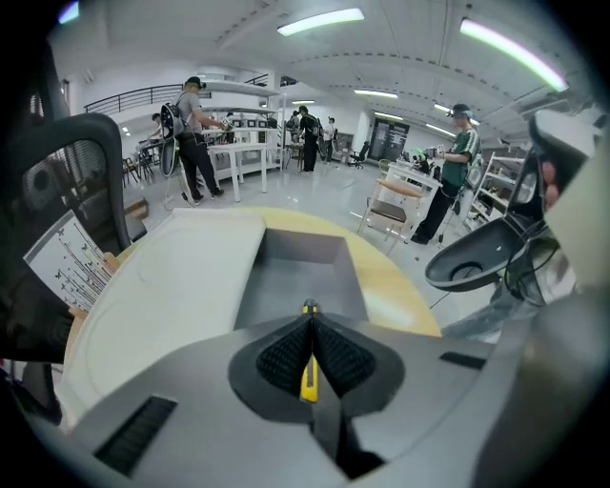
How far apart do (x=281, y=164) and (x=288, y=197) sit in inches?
68.00

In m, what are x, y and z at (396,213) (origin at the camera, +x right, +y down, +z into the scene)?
(0.809, -0.270, 1.163)

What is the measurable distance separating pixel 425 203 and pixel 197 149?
2.706m

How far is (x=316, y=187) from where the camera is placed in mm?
2625

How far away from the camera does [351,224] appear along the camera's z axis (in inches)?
69.12

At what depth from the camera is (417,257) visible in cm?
139.2

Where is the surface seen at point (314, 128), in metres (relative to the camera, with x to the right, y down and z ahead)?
(0.173, -2.550, 2.669)

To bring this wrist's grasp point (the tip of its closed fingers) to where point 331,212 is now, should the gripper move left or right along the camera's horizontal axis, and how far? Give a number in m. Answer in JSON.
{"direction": "right", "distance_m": 0.337}

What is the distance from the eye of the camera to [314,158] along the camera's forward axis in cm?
322.7

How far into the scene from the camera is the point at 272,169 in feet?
11.184

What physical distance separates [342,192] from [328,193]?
1.160 feet

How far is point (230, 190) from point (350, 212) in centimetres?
199.5

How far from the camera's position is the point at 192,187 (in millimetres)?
1653

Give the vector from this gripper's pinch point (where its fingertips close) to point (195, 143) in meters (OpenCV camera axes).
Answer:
(-1.334, -1.264, 1.160)

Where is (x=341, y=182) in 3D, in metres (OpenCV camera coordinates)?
(0.801, -1.386, 3.056)

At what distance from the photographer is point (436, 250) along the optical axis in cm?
153.7

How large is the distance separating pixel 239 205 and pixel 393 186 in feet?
5.922

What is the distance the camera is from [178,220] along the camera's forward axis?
0.155 meters

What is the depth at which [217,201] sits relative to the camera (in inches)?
73.81

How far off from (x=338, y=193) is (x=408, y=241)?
4.831 ft
